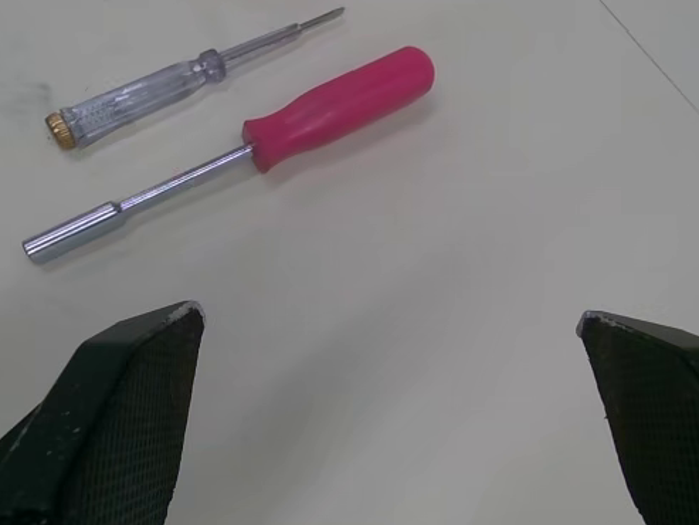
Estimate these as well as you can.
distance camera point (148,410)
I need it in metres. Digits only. 0.074
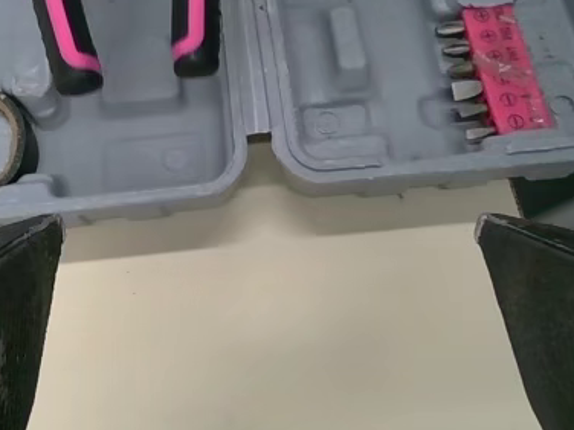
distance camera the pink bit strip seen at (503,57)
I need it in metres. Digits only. 0.196
